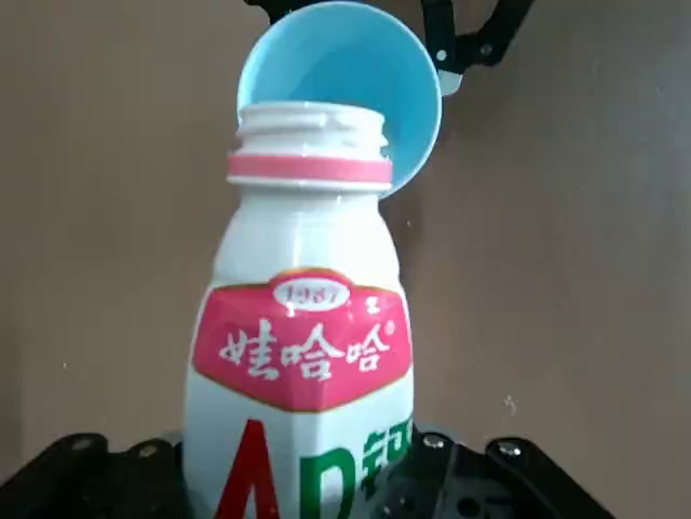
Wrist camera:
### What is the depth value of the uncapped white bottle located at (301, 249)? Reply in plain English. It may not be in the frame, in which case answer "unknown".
It's 8.7 cm away.

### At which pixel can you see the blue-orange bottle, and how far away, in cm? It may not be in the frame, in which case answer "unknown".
unknown

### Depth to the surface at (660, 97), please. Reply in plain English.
Around 24.0 cm.

